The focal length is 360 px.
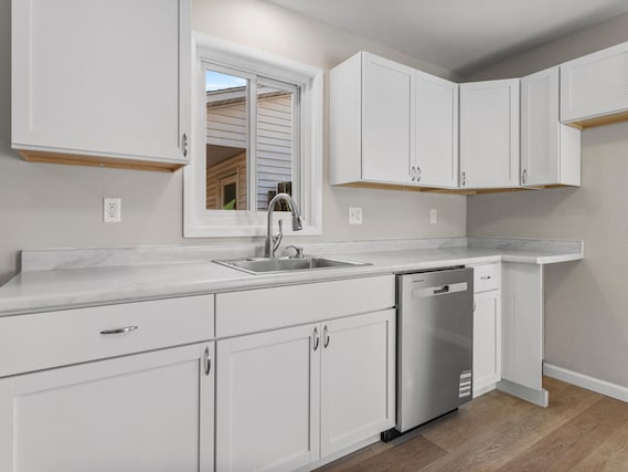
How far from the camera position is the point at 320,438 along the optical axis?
1.60 meters

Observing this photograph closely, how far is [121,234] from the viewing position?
1.71 m

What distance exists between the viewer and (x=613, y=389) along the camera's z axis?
95.7 inches

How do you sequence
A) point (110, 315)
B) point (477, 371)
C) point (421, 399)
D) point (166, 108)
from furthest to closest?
point (477, 371)
point (421, 399)
point (166, 108)
point (110, 315)

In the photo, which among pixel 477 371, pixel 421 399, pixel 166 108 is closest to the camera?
pixel 166 108

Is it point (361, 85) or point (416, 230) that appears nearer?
point (361, 85)

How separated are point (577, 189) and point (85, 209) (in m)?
3.04

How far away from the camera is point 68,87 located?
1310 millimetres

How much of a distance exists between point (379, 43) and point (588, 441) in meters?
2.74

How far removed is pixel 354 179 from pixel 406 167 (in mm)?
399

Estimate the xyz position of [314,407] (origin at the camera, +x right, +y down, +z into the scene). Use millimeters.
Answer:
(-2, 741, 1573)

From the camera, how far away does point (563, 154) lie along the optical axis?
2455mm

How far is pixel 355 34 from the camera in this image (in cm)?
255

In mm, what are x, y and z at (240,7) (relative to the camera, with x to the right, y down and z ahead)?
(-422, -1299, 2050)

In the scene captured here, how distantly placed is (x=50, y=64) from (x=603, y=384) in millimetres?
3492

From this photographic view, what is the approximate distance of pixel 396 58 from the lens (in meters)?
2.78

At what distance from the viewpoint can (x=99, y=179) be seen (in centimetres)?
165

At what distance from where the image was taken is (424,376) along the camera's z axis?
191cm

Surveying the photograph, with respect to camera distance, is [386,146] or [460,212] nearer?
[386,146]

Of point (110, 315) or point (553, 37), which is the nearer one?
point (110, 315)

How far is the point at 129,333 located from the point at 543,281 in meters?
2.84

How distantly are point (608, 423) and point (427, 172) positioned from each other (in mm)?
1781

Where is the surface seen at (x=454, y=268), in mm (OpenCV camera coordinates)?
(797, 183, 2105)
